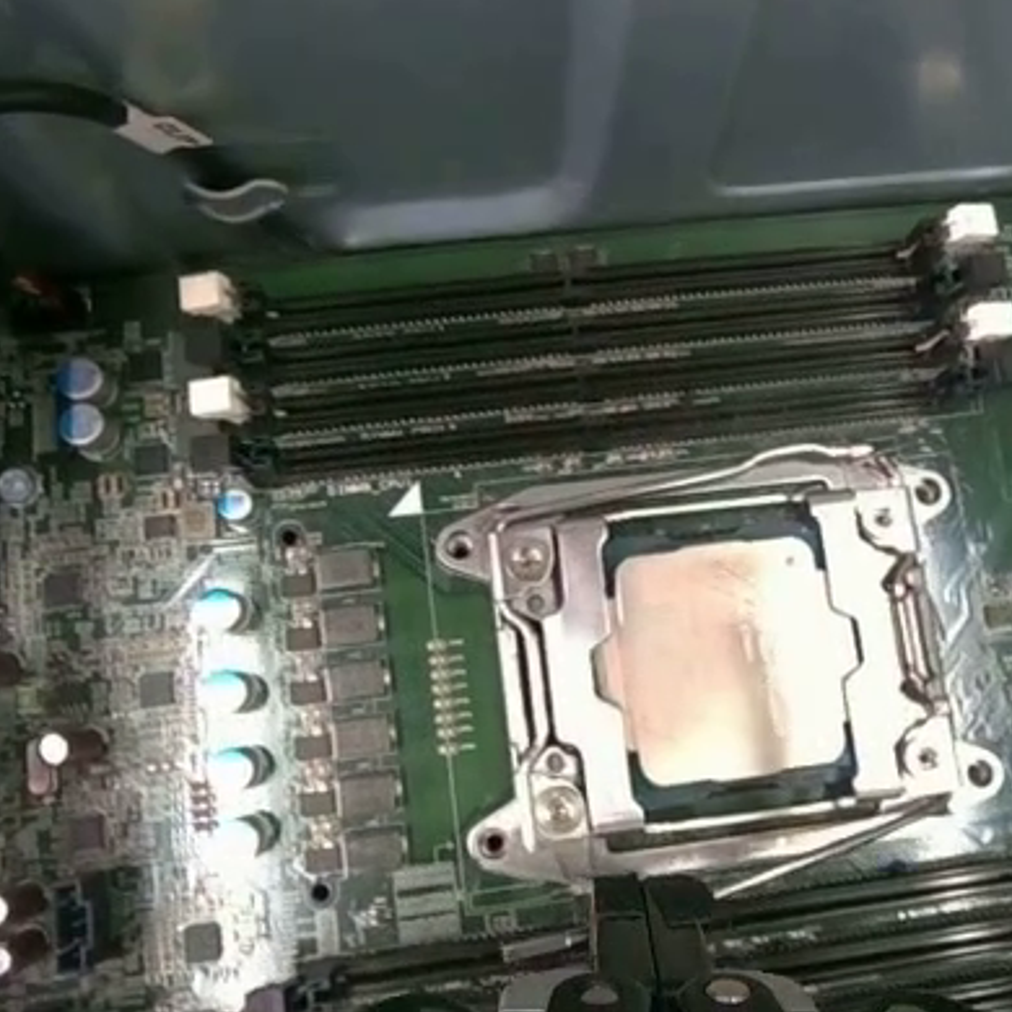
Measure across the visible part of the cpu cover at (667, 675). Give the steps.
Real size: about 8.3 cm
Edge pixels: (503, 700), (932, 636)
Size in pixels = sqrt((932 - 503)^2 + (700 - 636)^2) = 434 px
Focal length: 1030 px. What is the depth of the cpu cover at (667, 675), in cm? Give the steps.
Depth = focal length * real size / size in pixels = 1030 * 8.3 / 434 = 19.7 cm
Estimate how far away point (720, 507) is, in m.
0.199
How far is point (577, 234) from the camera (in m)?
0.212
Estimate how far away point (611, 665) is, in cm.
19.1
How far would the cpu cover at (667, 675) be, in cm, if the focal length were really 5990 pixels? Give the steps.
Depth = focal length * real size / size in pixels = 5990 * 8.3 / 434 = 114.6 cm
